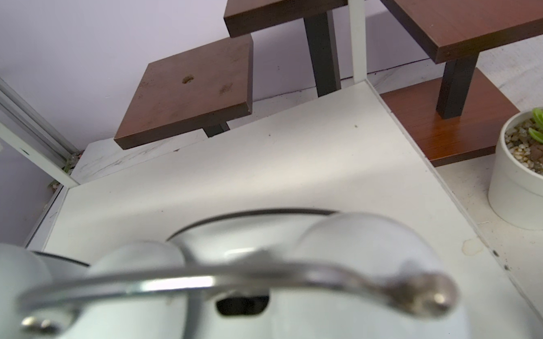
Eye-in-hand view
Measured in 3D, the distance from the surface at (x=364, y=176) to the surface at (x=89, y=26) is 0.527 meters.
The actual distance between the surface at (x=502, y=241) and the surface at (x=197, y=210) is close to 0.310 meters.
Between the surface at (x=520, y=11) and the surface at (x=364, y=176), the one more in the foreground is the surface at (x=364, y=176).
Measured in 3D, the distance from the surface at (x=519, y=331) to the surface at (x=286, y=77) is 0.488 meters.
